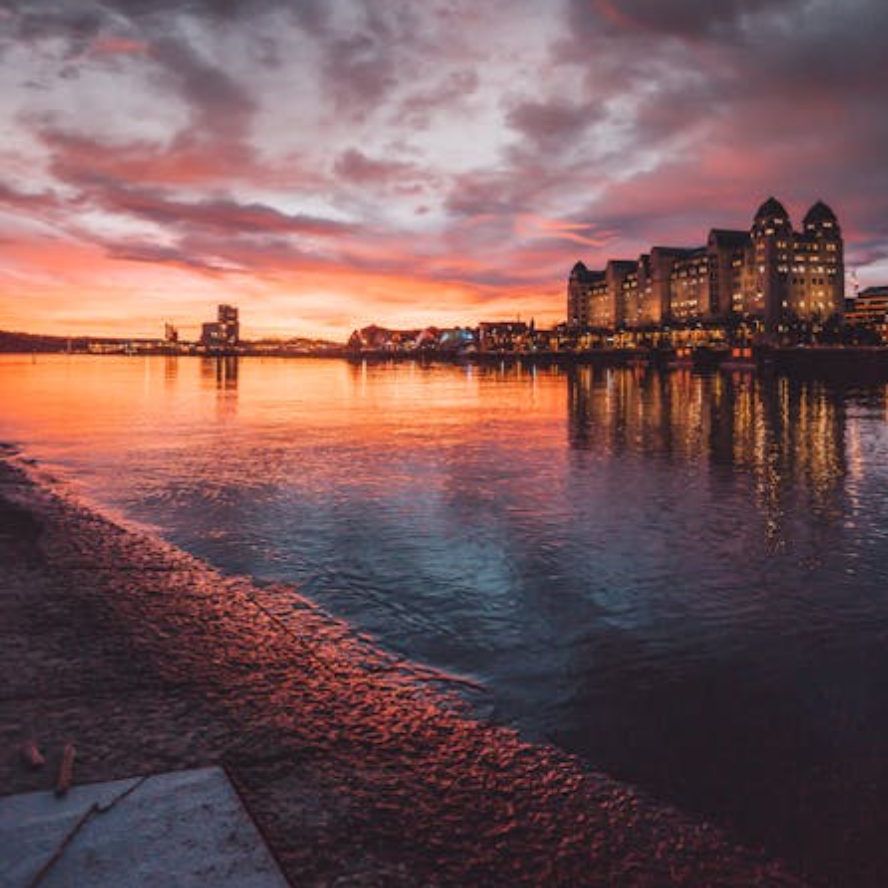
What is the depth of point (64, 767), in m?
4.475
